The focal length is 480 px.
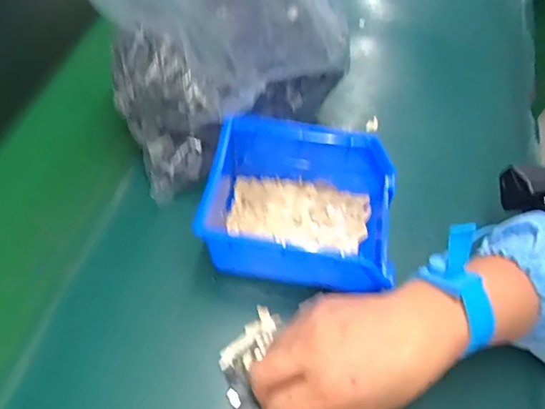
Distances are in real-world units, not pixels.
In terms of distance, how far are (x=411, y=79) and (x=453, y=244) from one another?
27.1 centimetres

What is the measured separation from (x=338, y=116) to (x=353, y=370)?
27.7 cm

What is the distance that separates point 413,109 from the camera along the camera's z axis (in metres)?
0.489

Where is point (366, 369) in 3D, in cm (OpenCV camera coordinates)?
(5.2, 9.2, 26.7)

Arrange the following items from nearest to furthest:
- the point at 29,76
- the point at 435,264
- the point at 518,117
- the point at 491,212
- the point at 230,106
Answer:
the point at 435,264
the point at 230,106
the point at 491,212
the point at 518,117
the point at 29,76

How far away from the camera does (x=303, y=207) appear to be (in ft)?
1.299

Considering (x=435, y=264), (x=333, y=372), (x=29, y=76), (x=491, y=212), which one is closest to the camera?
(x=333, y=372)

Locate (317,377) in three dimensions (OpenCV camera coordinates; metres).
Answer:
(0.025, 0.096, 0.267)

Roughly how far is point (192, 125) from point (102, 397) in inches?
8.50

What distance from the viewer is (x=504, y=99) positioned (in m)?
0.489

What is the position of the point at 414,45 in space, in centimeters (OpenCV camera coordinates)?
(15.7, -17.6, 53.0)

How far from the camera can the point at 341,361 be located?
267mm

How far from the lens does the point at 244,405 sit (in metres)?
0.320

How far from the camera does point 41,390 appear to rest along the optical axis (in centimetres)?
35.5

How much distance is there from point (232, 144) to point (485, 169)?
243mm

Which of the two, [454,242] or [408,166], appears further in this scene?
[408,166]

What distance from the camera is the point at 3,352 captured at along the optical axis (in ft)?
1.278

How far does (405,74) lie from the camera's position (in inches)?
19.98

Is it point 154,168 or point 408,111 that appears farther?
point 408,111

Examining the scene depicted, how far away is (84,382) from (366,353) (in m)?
0.222

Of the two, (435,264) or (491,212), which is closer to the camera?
(435,264)

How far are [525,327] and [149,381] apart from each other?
0.883ft

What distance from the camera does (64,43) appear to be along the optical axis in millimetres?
608
